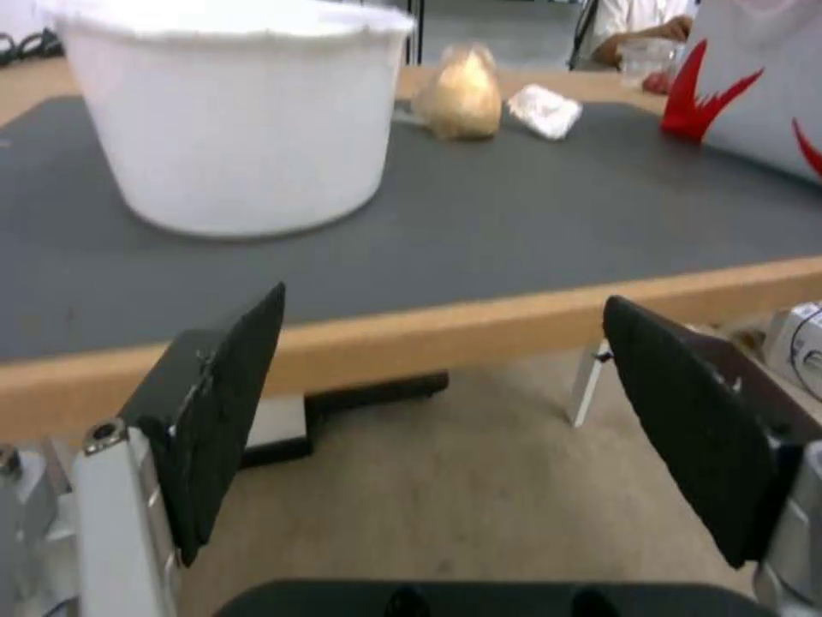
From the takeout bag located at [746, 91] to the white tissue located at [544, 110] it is twenty-one centimetres.
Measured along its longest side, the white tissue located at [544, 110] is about seven centimetres.
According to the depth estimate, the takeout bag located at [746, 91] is forty-three centimetres from the camera.
